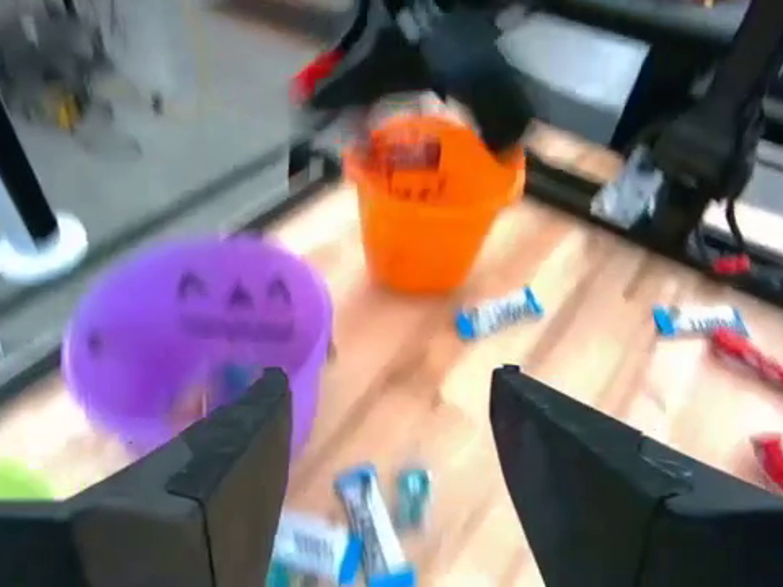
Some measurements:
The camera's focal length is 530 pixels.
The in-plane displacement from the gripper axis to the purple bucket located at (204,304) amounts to 131 mm to the left and 102 mm down.
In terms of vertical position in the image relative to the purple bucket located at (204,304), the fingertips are further down.
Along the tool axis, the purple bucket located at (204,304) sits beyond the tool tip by 324 mm.
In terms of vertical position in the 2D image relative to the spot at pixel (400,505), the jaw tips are further up.
